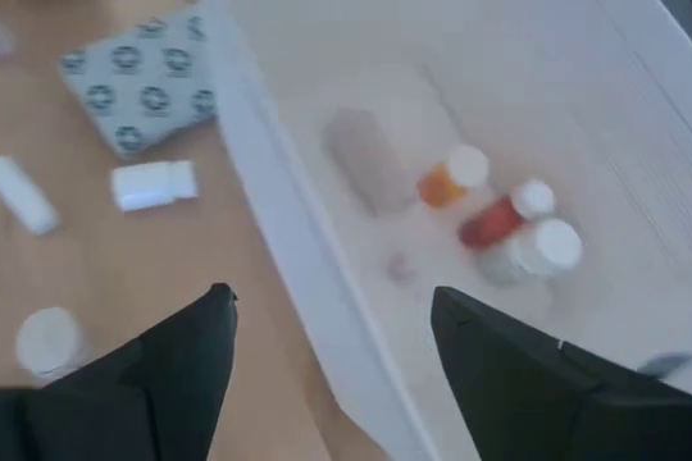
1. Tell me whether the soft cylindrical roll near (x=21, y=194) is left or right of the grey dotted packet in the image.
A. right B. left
B
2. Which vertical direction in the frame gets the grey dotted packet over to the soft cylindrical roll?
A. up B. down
B
